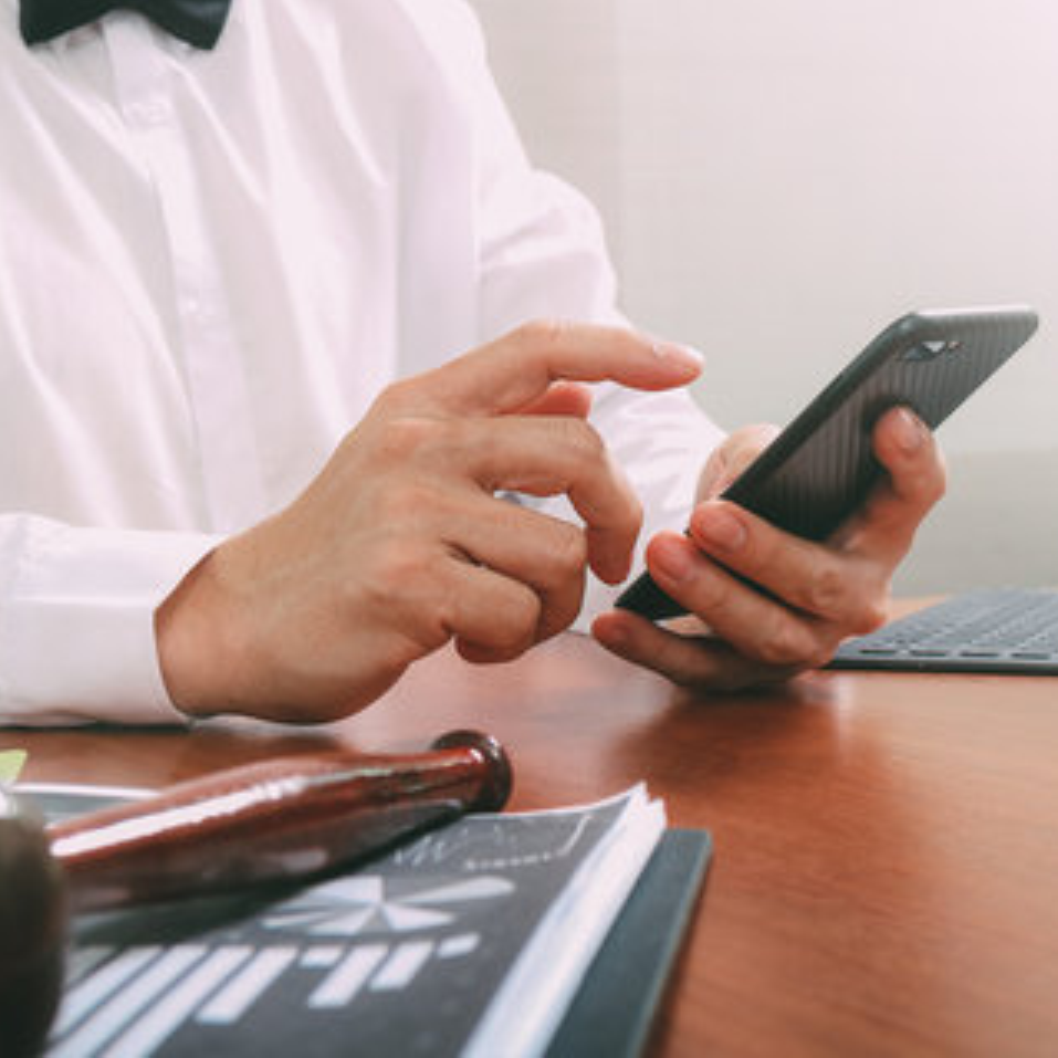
The shirt cuff near (91, 621) vs the tablet keyboard near (1013, 628), which is nearer the lens? The shirt cuff
At what distance from the camera does pixel (160, 167) appear? 1015 millimetres
Not the pixel distance, the real one: how far is the tablet keyboard near (1013, 628) from pixel (323, 873)? 465 millimetres
How far does pixel (101, 495) sit from the shirt cuff near (91, 621)? 329 millimetres
Depth of pixel (101, 495) from the viewer? 989 millimetres
When you look at this photo, can you tell me which of the two, pixel (8, 850) or pixel (323, 873), is positioned farther away from the camera that took it? Pixel (323, 873)
